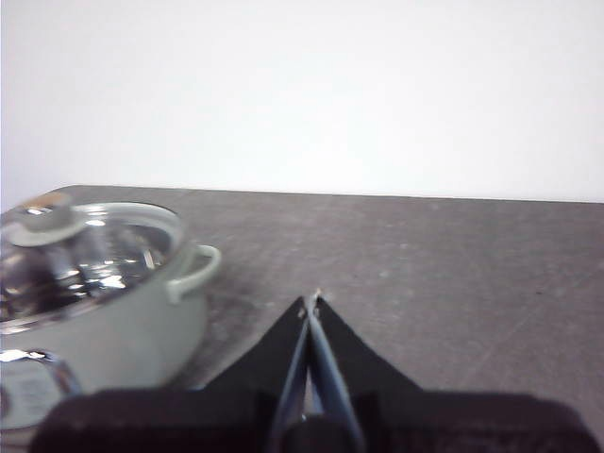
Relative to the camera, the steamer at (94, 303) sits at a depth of 33 centimeters.
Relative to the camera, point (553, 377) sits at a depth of 40 centimeters.
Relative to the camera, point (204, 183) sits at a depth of 93 centimeters.
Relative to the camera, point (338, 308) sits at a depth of 52 centimeters.
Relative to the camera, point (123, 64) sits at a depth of 85 centimeters.
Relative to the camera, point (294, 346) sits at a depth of 10 centimeters.
